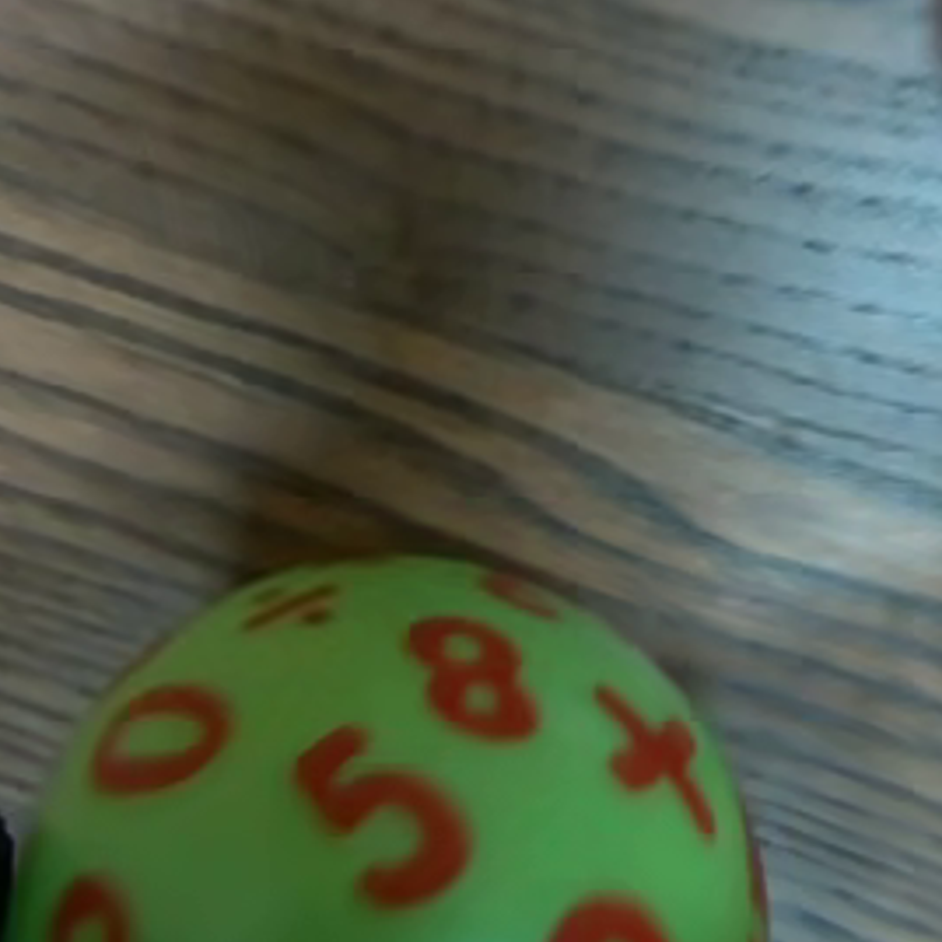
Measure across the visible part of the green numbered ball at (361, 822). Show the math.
Actual size ≈ 5.5 cm
Endpoints: (40, 822), (744, 822)
Apparent size = 744 − 40 = 704 px
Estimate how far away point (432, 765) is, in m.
0.079
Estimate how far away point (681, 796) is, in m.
0.087
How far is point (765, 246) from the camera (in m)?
0.125
